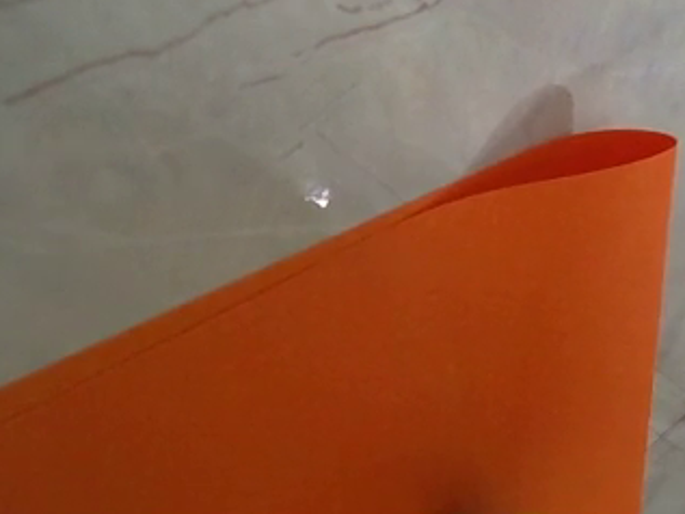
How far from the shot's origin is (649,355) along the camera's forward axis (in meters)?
0.094

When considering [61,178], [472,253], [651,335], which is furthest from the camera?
[651,335]

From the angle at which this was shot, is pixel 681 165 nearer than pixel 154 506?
No

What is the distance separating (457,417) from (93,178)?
43mm

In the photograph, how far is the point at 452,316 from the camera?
7.5 cm

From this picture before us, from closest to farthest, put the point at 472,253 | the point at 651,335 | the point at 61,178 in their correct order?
1. the point at 61,178
2. the point at 472,253
3. the point at 651,335

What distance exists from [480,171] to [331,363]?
0.066 ft

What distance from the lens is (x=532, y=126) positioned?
0.234ft

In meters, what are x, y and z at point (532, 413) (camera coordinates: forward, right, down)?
(0.087, 0.020, 0.016)

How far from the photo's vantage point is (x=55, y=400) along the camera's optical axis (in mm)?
58

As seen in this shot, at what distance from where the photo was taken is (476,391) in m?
0.081

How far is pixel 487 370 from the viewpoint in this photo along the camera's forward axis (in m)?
0.080

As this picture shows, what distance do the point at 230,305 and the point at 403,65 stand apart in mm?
21

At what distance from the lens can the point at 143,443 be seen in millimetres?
63

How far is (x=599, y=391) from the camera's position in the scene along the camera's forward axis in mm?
92

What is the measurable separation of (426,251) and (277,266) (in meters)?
0.013

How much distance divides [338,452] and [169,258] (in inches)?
1.01

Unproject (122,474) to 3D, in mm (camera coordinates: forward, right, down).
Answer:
(63, -15, 15)

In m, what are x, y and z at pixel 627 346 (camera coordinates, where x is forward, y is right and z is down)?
(0.091, 0.032, 0.010)

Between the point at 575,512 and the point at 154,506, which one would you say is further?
the point at 575,512

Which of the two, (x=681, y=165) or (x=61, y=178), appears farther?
(x=681, y=165)

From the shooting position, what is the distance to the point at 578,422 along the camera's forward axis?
3.63 inches

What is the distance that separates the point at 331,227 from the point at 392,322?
1.1cm
